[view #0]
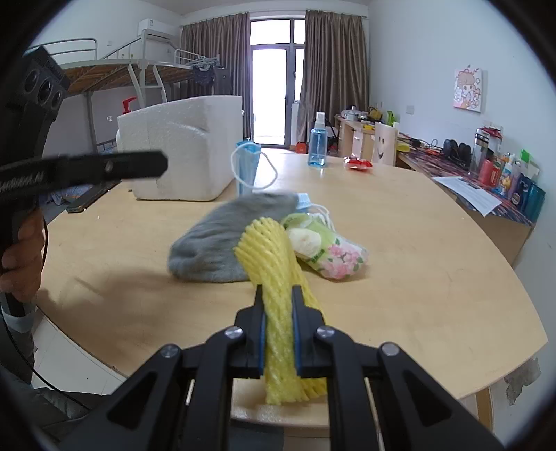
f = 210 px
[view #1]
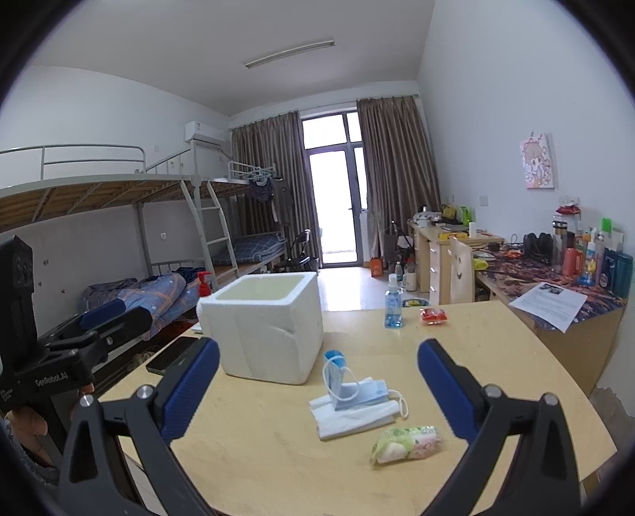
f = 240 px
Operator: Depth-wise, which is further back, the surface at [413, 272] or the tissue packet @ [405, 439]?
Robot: the surface at [413, 272]
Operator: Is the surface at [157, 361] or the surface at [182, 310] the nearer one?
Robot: the surface at [157, 361]
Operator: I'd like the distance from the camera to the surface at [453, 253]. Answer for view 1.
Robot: 1117 mm
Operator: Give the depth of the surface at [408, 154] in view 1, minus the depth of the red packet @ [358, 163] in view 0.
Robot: 2800 mm
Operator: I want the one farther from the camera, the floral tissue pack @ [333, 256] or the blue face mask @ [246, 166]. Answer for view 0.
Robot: the blue face mask
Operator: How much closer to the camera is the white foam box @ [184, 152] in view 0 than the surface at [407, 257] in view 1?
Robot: 2749 mm
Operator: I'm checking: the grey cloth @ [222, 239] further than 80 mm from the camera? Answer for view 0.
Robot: yes
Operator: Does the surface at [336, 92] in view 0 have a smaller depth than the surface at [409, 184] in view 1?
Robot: yes
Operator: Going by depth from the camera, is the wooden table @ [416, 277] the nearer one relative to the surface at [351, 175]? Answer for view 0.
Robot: yes
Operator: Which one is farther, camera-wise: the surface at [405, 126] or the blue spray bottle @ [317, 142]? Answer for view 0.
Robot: the surface at [405, 126]
